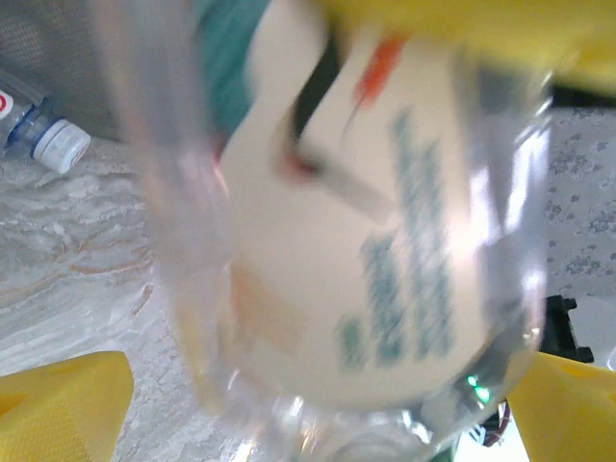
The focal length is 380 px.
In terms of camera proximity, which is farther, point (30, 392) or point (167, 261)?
point (167, 261)

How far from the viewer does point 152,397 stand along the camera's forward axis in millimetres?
243

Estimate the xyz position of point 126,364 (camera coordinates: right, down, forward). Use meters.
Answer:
(-0.046, 0.033, 0.093)

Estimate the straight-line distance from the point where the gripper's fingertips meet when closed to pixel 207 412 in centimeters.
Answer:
20.4

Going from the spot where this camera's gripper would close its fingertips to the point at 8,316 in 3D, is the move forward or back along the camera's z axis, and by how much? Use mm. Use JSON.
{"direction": "forward", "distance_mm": 121}

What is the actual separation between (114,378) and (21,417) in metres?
0.03

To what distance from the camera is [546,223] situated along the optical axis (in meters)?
0.62

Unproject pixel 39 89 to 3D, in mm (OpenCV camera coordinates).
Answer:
(-165, -86, 226)

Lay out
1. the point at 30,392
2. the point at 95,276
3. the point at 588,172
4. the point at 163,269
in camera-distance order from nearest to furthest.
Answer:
the point at 30,392 → the point at 95,276 → the point at 163,269 → the point at 588,172

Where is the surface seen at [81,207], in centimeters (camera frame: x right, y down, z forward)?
(-16.2, -1.7, 26.2)

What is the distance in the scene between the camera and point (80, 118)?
10.74 inches

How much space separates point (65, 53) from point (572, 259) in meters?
0.73

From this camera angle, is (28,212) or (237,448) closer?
(28,212)

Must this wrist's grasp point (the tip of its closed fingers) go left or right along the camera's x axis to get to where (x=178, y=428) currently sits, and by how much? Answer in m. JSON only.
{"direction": "left", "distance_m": 0.089}

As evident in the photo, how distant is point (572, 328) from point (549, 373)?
0.32 metres

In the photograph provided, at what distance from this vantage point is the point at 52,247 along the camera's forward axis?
241mm

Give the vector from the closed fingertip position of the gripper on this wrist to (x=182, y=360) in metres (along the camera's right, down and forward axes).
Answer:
(-0.093, 0.055, 0.171)

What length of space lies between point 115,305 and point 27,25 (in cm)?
17.6

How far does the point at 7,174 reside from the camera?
0.792 feet

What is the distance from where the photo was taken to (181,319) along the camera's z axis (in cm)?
27.6

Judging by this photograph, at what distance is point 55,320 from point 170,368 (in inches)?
3.05

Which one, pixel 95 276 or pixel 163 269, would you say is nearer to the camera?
pixel 95 276

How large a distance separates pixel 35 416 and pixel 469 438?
474 mm

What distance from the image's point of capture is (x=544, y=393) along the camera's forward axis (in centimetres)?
7.9

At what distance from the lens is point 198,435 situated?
251 mm

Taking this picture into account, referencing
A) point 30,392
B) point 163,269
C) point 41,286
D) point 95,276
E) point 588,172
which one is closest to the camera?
point 30,392

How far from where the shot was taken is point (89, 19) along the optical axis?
21.2cm
